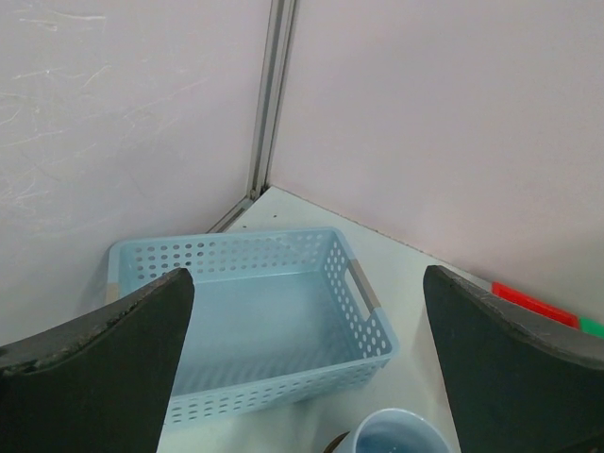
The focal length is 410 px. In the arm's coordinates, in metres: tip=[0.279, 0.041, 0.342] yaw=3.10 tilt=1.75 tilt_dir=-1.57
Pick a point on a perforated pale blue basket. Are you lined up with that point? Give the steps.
Perforated pale blue basket: at (287, 343)
Spot straight below the gripper: below the image
Offset right in the image ~ 0.035 m
Offset up in the image ~ 0.203 m
Image right, in the arm's axes = (cos(yaw), sin(yaw)) = (cos(3.10), sin(3.10)) = (-0.999, 0.042)
Image up, in the arm's axes = (-sin(yaw), cos(yaw)) = (-0.042, -0.999)
Move = offset right * image right + offset up * image up = 0.035 * (-0.999, 0.042) + 0.203 * (-0.042, -0.999) = (-0.043, -0.201) m
Goal = tip + move = (0.279, 0.041) + (-0.043, -0.201) = (0.236, -0.160) m
Length of the move = sqrt((-0.043)**2 + (-0.201)**2) = 0.206 m
Lined up (within 0.02 m)? 0.206 >= 0.02, so no
